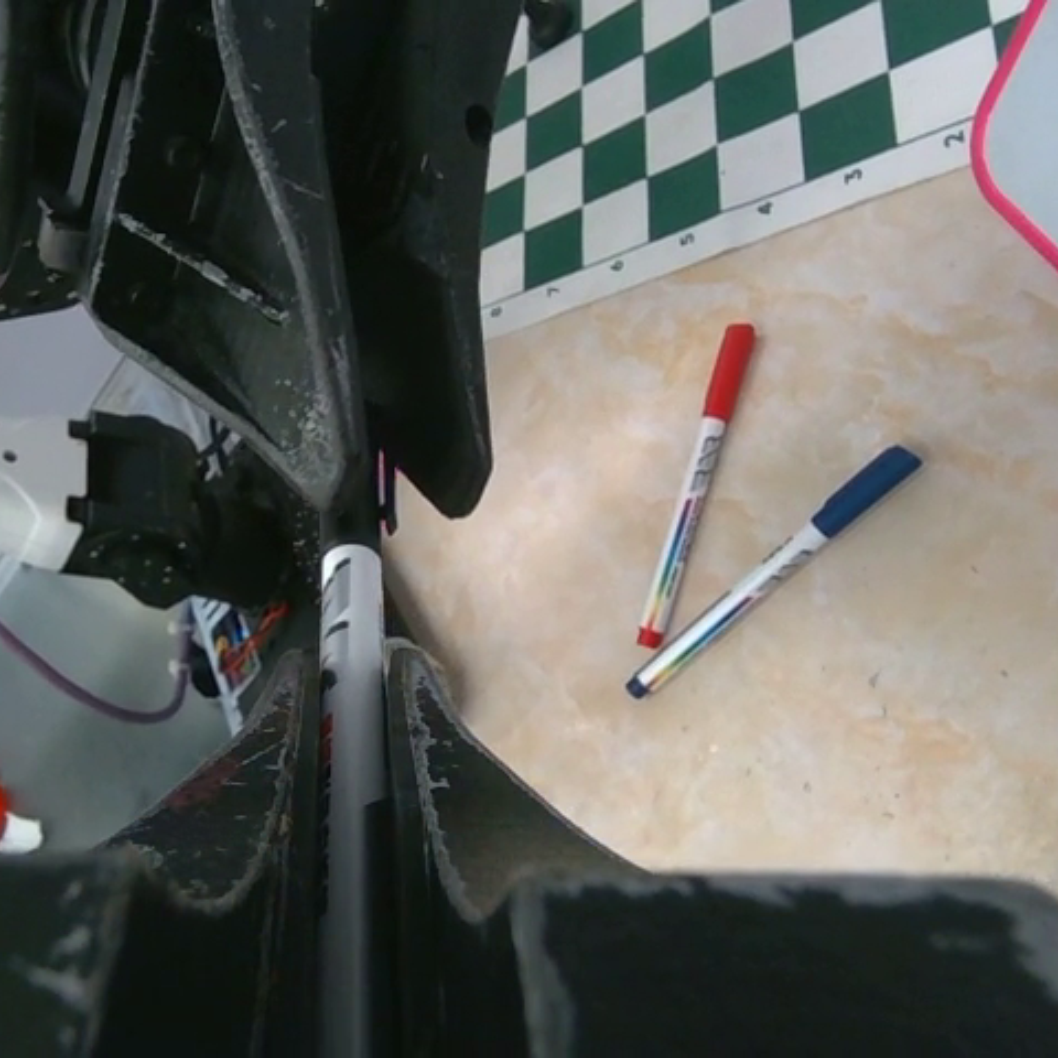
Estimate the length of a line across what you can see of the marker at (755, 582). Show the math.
Real size: about 14.0 cm
Opposite edges: (627, 692), (908, 453)
Apparent size = sqrt((908 - 627)^2 + (692 - 453)^2) = 369 px
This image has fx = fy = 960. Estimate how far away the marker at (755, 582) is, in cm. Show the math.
Depth = focal length * real size / apparent size = 960 * 14.0 / 369 = 36.4 cm
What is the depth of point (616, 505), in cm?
43.3
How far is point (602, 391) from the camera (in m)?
0.454
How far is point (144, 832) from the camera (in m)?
0.075
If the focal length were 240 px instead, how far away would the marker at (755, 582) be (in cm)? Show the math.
Depth = focal length * real size / apparent size = 240 * 14.0 / 369 = 9.1 cm
